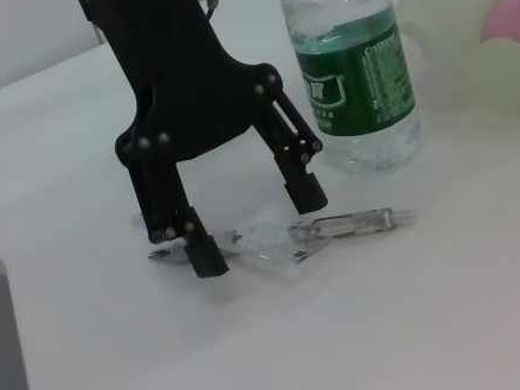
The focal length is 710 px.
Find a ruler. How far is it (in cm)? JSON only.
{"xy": [262, 244], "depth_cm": 38.7}
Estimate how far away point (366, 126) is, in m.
0.41
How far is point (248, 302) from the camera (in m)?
0.36
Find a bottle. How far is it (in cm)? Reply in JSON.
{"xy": [342, 48], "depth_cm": 39.0}
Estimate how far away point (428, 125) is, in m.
0.46
